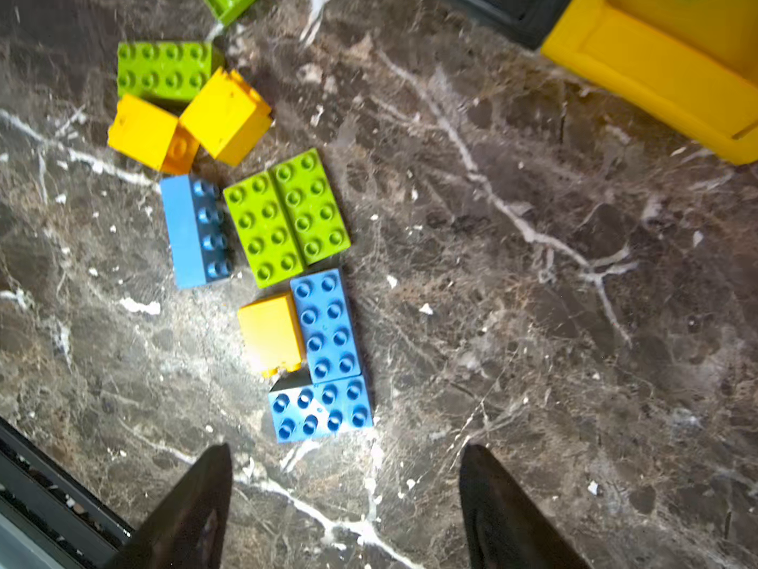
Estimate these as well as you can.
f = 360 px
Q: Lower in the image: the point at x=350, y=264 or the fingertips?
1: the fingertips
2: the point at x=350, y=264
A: 1: the fingertips
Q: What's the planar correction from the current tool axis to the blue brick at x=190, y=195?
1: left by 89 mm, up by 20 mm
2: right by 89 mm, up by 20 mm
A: 1: left by 89 mm, up by 20 mm
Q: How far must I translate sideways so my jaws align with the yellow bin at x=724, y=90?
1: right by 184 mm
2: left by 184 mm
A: 1: right by 184 mm
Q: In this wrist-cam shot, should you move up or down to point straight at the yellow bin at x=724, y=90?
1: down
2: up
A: 2: up
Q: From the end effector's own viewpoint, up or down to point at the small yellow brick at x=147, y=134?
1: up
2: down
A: 1: up
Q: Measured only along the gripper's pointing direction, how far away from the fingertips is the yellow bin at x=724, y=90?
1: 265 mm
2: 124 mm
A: 2: 124 mm
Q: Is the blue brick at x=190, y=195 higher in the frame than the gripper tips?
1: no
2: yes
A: 2: yes
